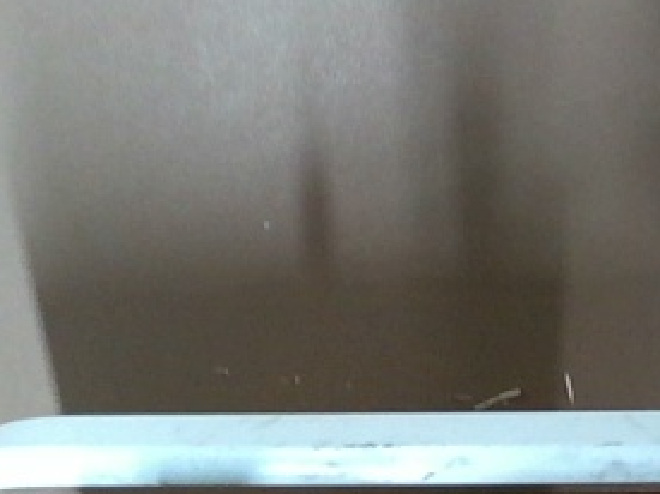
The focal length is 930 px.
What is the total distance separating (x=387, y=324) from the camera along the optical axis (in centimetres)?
30.8

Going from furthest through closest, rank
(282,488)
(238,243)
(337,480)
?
(238,243), (282,488), (337,480)

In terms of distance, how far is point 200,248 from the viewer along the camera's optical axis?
31.1 centimetres

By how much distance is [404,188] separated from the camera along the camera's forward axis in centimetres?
29.1

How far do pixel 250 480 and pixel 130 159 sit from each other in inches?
6.77

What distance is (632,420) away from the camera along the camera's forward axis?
0.15 m

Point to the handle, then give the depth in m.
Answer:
[402, 459], 0.147 m

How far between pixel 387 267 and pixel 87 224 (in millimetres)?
97

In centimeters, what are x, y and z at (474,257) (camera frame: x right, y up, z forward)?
(4.6, -0.3, 29.4)

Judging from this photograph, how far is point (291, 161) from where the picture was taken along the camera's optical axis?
0.968ft

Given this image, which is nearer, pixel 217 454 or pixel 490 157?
pixel 217 454

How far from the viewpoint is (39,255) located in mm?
322

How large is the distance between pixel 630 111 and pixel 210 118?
5.03 inches

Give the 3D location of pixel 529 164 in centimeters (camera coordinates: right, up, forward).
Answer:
(6.1, 2.6, 28.0)

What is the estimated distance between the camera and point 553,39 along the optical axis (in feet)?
0.87

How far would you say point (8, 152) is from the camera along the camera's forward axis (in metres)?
0.31

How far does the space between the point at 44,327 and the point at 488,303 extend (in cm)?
14.8
